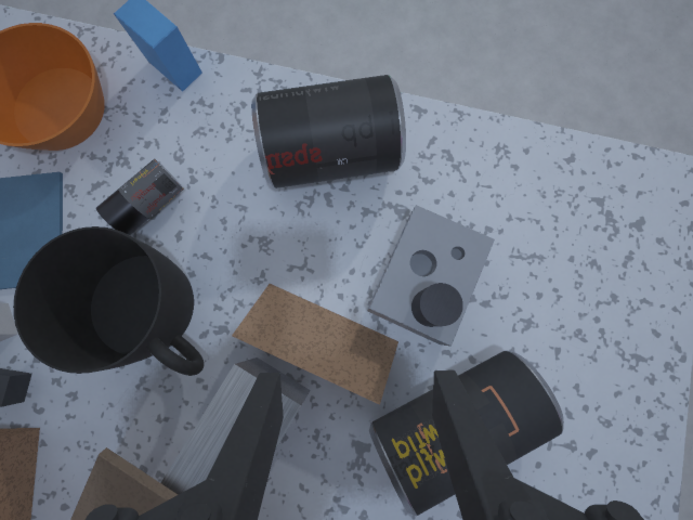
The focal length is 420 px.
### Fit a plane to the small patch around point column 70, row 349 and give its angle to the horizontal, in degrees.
86

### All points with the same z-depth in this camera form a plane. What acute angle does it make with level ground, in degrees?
10

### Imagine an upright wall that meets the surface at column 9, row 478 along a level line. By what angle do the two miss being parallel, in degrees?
0

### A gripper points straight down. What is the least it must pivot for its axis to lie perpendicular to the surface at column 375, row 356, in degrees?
40

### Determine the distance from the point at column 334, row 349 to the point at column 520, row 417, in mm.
137

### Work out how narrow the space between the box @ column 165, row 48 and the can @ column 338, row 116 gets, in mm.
80

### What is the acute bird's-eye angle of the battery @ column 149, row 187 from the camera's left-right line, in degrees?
44

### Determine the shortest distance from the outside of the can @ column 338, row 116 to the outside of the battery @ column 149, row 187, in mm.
73

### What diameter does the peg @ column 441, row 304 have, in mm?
28

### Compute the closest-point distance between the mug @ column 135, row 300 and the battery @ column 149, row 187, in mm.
12

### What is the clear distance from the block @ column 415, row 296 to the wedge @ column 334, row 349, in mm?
12

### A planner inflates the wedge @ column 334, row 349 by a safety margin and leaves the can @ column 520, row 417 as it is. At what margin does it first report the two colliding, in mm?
10

